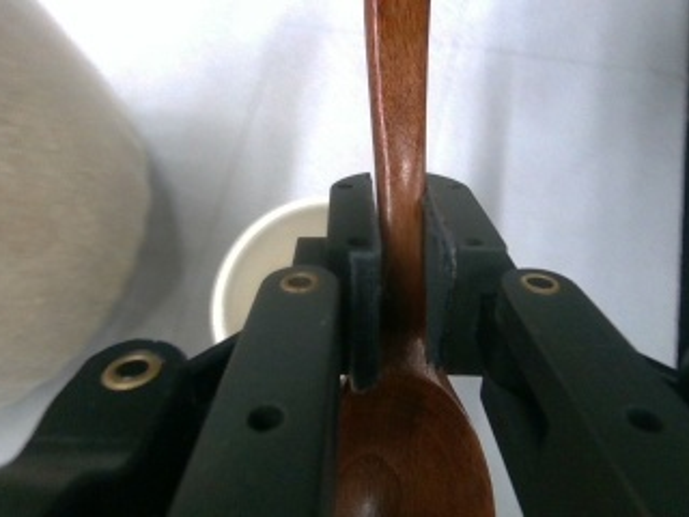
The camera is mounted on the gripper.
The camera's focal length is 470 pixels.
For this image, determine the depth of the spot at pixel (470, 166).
Estimated at 211 mm.
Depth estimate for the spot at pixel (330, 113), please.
It's 229 mm away.
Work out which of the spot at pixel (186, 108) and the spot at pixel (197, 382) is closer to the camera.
The spot at pixel (197, 382), by the look of it.
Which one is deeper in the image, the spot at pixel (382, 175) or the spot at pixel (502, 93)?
The spot at pixel (502, 93), by depth.
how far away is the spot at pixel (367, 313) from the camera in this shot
Roughly 87 mm.
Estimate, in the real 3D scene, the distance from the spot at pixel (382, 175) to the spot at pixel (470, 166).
Straight line: 125 mm.
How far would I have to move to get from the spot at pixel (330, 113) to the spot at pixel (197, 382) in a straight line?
That's roughly 181 mm.
